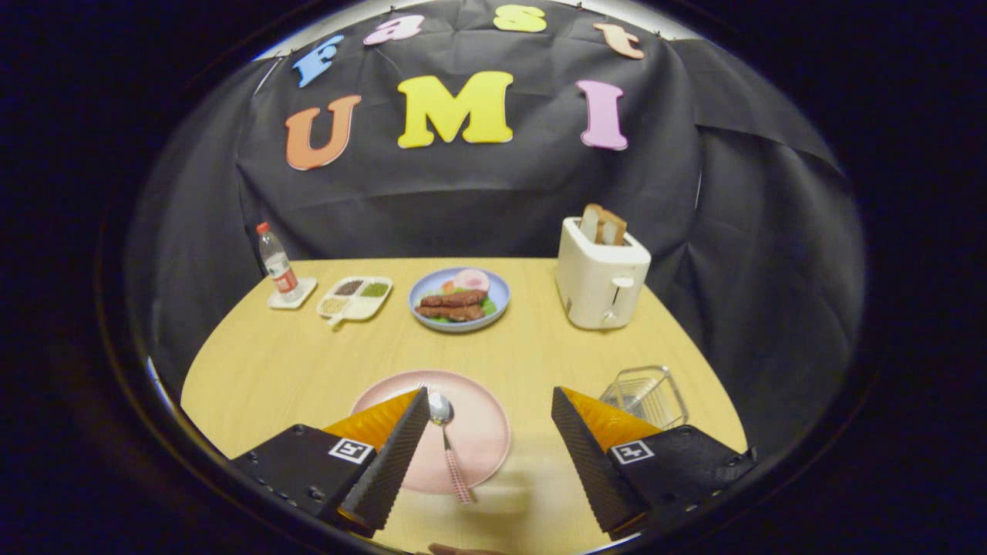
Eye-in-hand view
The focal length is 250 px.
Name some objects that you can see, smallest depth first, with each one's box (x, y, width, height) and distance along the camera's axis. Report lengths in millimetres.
1. pink plate: [351, 370, 159, 124]; 250 mm
2. metal spoon: [428, 390, 45, 114]; 274 mm
3. white toaster: [555, 217, 96, 112]; 378 mm
4. bread slice: [601, 210, 26, 36]; 428 mm
5. grilled sausage: [416, 304, 69, 18]; 429 mm
6. bread slice: [580, 204, 25, 40]; 445 mm
7. white divided dish: [316, 276, 77, 49]; 448 mm
8. grilled sausage: [420, 290, 67, 17]; 457 mm
9. blue plate: [409, 267, 101, 66]; 522 mm

